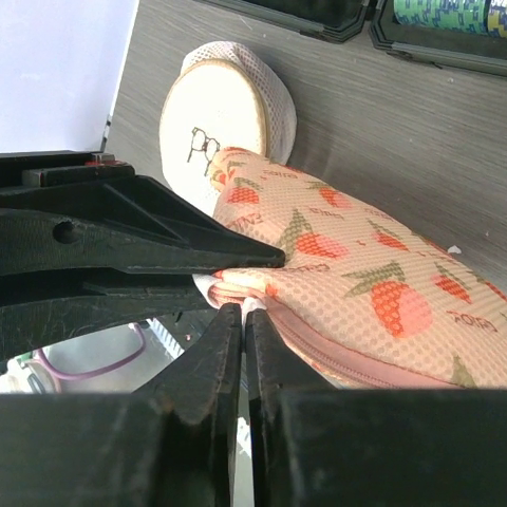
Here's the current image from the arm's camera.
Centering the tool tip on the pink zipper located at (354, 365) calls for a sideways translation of 3.6 cm to the right.
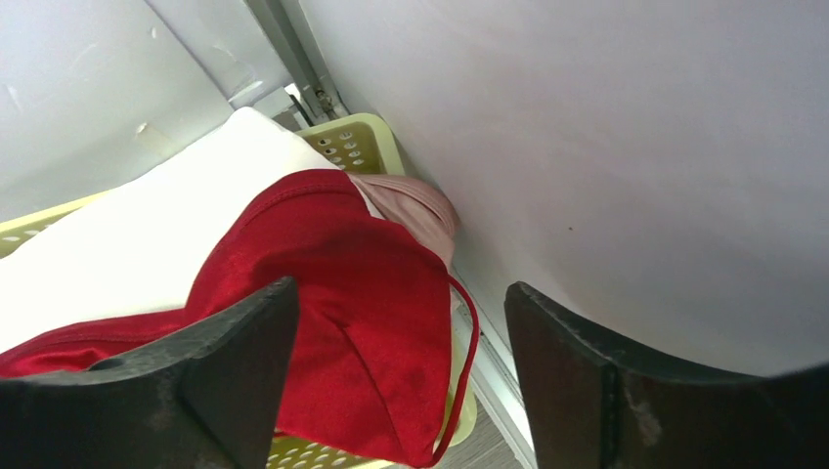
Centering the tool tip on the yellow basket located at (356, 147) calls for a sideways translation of 3.4 cm to the left.
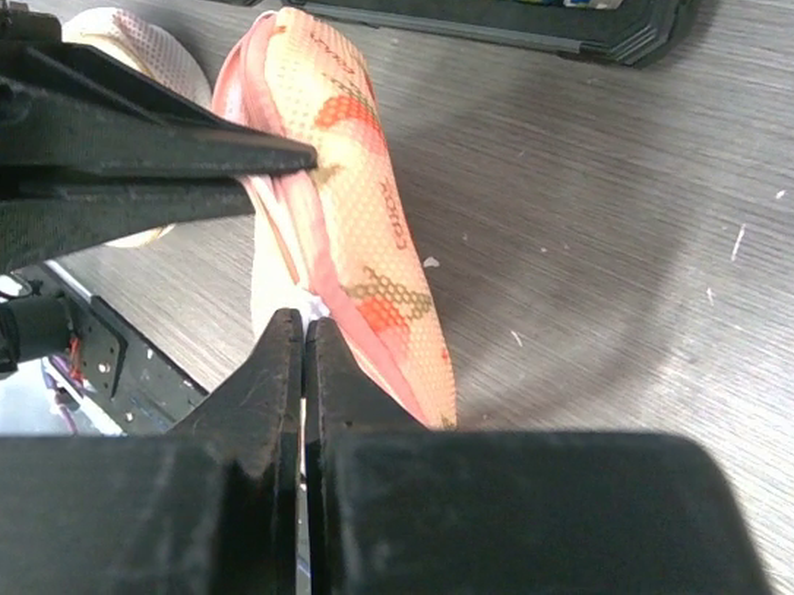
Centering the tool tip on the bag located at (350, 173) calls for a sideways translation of 1.2 cm to the right.
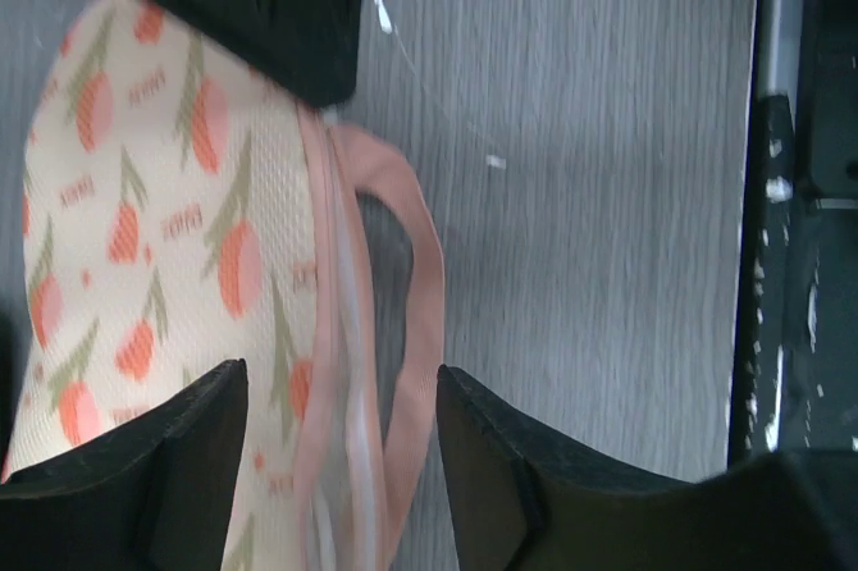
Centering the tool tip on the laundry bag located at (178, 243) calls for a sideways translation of 5.6 cm to the left.
